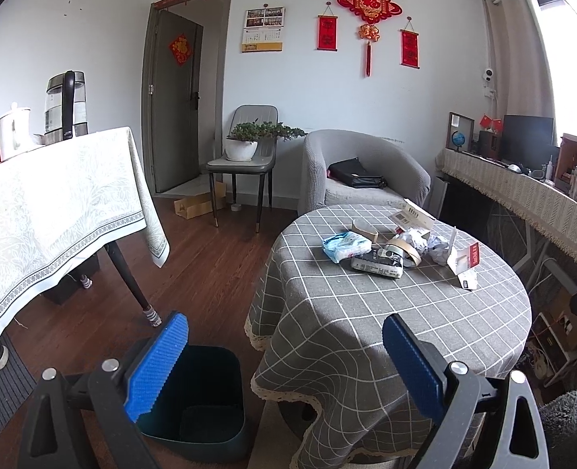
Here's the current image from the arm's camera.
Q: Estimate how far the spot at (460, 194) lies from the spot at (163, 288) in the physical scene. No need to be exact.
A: 193 cm
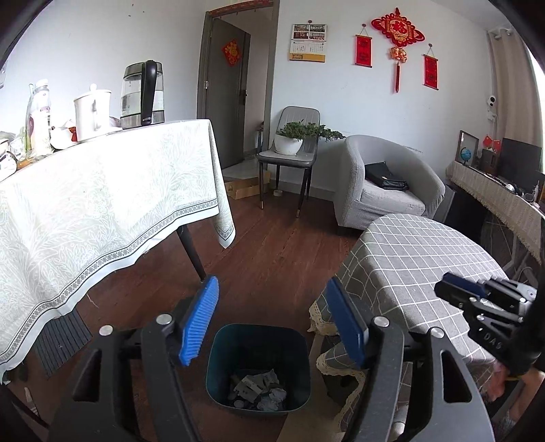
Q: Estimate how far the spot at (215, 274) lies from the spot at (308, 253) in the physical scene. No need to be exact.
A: 54 cm
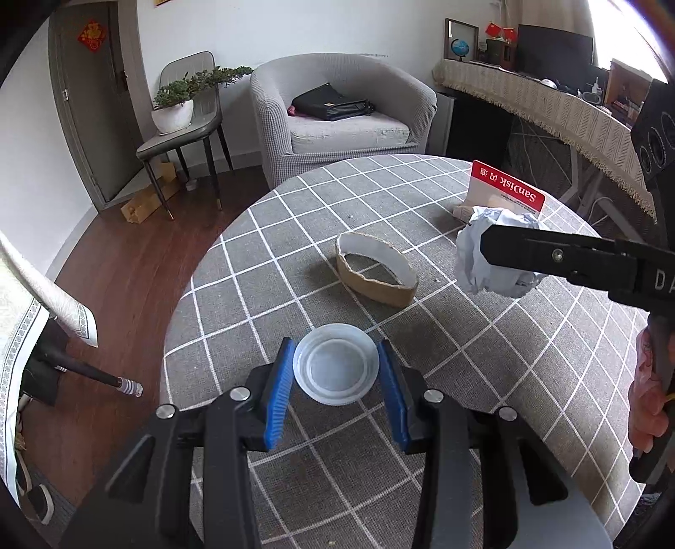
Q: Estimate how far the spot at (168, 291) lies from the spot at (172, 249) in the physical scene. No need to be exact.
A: 26 cm
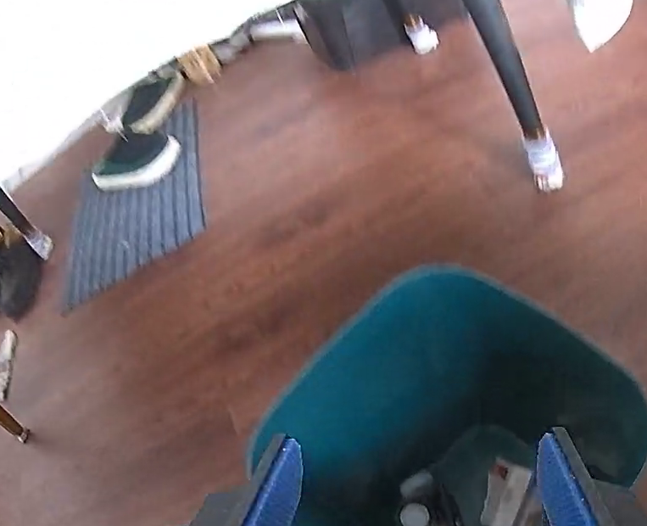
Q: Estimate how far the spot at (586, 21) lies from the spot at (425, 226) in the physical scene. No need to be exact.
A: 40 cm
